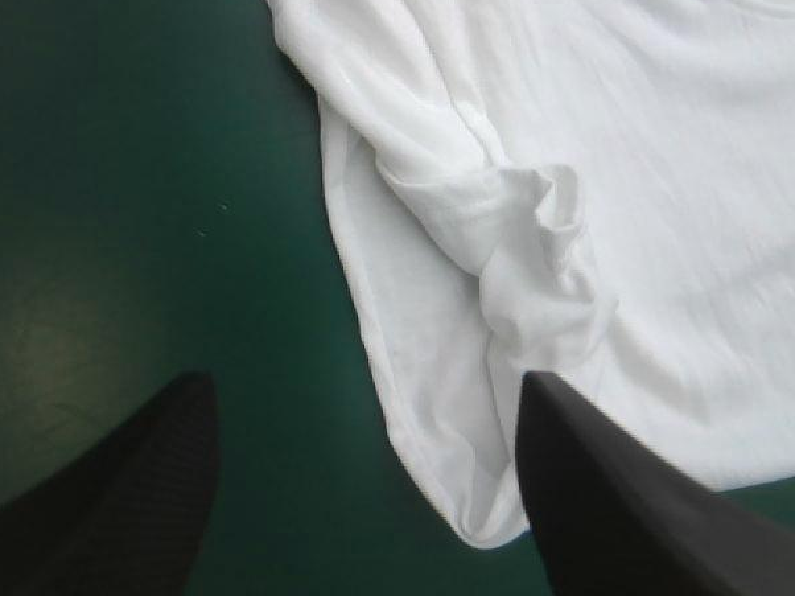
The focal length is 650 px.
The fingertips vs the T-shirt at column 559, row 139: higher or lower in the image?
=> In the image, the fingertips appear lower than the T-shirt at column 559, row 139.
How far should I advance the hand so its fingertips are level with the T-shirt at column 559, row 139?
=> It's 15.3 centimeters.
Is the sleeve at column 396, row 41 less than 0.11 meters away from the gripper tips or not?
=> No
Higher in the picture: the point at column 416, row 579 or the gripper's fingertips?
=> In the picture, the gripper's fingertips appear higher than the point at column 416, row 579.
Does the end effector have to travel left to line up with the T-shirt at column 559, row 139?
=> No
